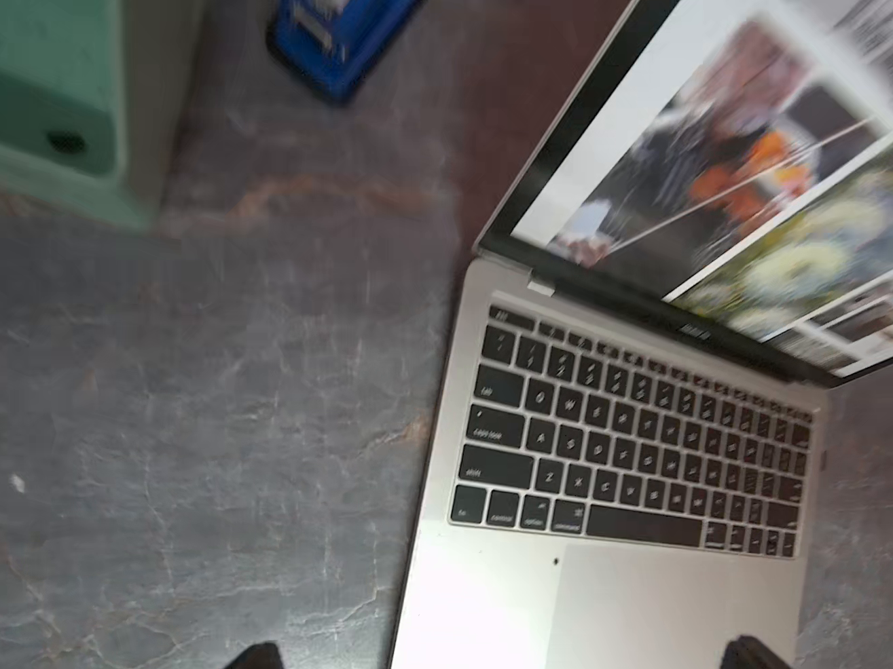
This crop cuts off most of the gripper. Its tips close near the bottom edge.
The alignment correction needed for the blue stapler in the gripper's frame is 0.065 m left and 0.125 m up.
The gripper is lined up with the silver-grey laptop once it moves 0.127 m right and 0.080 m up.
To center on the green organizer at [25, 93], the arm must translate left.
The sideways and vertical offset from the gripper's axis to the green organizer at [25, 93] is 0.160 m left and 0.106 m up.
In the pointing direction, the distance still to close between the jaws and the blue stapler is 0.147 m.
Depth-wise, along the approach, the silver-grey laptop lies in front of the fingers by 0.143 m.
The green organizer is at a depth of 0.153 m.
